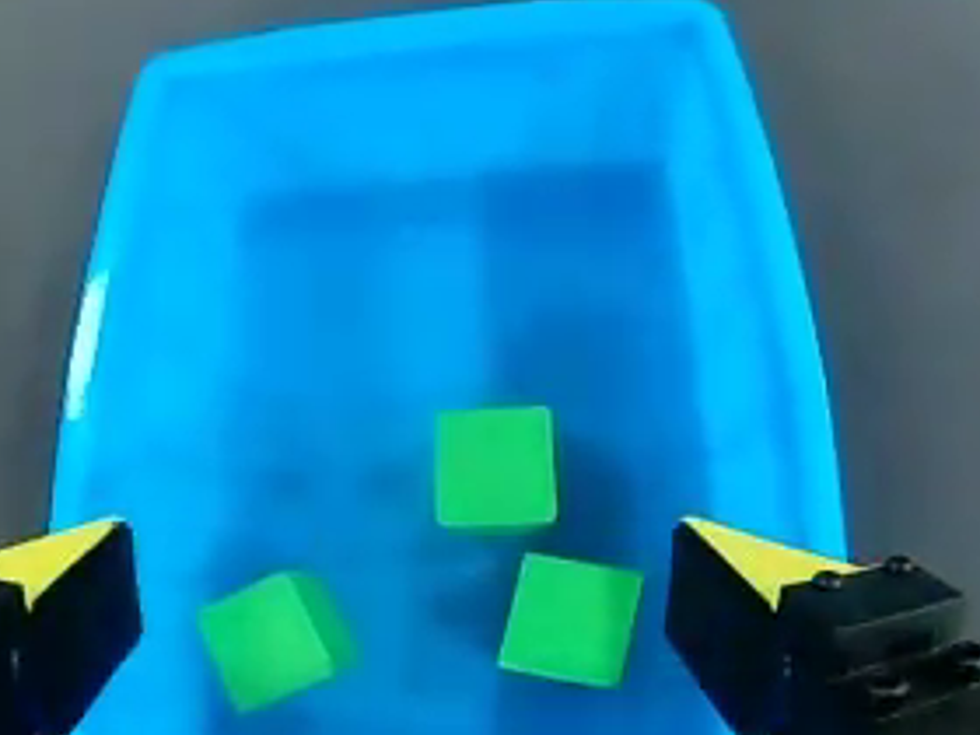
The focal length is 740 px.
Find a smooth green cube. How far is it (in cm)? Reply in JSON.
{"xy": [495, 453], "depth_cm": 17.8}
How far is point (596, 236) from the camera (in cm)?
23.2
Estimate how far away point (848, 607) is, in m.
0.068
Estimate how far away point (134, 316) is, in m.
0.187
